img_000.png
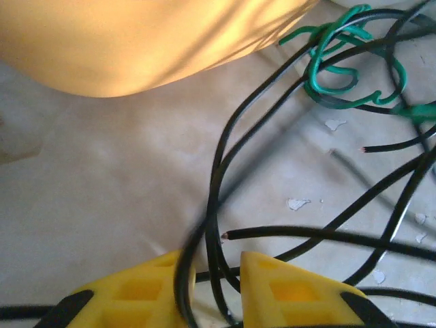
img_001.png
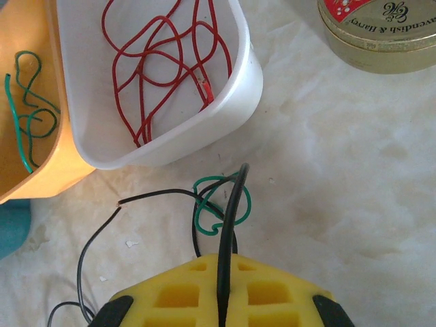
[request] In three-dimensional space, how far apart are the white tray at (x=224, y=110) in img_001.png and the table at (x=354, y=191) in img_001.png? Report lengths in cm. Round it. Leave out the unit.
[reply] 10
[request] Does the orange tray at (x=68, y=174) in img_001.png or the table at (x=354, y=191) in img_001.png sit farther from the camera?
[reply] orange tray
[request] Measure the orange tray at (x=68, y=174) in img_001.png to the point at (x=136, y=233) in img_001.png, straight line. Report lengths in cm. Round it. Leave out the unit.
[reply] 9
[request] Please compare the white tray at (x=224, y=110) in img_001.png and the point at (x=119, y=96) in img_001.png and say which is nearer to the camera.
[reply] white tray at (x=224, y=110) in img_001.png
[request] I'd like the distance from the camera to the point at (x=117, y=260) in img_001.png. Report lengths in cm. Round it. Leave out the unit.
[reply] 26
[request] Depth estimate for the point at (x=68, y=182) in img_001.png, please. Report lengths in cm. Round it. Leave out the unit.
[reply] 29
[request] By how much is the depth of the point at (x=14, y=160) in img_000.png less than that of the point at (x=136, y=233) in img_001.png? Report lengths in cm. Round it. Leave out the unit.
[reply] 17
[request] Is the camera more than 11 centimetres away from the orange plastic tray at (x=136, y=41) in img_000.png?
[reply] No.
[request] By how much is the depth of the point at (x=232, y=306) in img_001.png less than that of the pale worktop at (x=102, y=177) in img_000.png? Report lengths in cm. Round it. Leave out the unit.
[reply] 3
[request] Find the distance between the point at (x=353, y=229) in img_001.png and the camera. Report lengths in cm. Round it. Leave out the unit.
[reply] 17
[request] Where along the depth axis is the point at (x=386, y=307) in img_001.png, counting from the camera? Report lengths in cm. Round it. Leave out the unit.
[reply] 16
